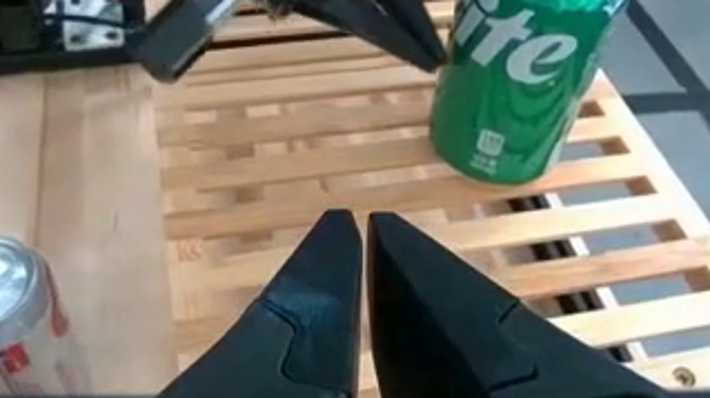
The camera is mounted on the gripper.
Distance, the spot at [292, 152] to the spot at [506, 138] (centimeters)? Leave out the unit.
10.3
Say the depth of the spot at [446, 387]. (Unit: centimeters) Leave out the unit.
7.0
How far from the spot at [508, 332] is the spot at [281, 145] (centimeters)? Leave out the unit.
29.7
Distance from the spot at [346, 265] to the spot at [446, 387] (centimeters)? Leave out the unit.
2.1
Camera distance of the spot at [508, 332] (centimeters)? Leave out the unit.
7.2
